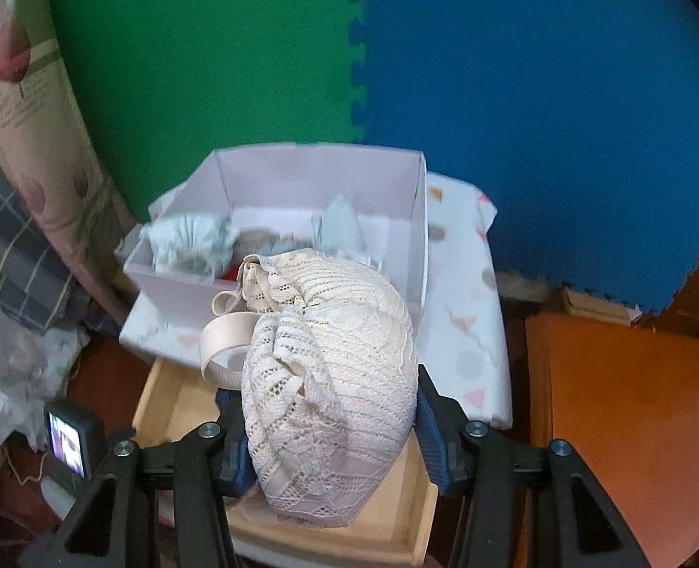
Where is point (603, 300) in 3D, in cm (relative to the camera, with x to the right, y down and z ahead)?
(67.2, 3.8, 59.2)

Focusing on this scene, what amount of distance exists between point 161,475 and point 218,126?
0.600 metres

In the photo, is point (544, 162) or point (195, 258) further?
point (544, 162)

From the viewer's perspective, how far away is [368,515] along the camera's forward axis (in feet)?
1.022

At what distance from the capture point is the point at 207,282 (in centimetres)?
23.3

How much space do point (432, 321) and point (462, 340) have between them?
0.040m

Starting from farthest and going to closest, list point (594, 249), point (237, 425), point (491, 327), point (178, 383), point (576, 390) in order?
point (594, 249)
point (178, 383)
point (491, 327)
point (576, 390)
point (237, 425)

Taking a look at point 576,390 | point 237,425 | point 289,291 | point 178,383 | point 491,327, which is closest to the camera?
point 237,425

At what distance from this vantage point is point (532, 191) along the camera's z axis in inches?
18.53

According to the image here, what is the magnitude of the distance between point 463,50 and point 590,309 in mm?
650

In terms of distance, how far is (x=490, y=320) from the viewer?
0.325 meters

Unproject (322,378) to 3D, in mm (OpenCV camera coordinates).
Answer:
(-7, 25, 77)

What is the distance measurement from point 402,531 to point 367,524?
0.049 meters

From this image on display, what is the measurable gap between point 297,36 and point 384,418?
506 millimetres

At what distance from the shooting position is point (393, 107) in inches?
16.74

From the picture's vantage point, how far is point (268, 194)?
0.427m

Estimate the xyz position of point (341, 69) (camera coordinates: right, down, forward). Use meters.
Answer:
(-0.011, -0.336, 0.387)

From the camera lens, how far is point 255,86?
0.424 m

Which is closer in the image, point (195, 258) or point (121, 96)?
point (195, 258)

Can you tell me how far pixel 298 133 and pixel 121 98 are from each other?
1.437 ft

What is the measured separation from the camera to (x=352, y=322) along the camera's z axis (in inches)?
3.66

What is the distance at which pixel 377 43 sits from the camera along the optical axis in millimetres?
341

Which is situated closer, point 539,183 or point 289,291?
point 289,291
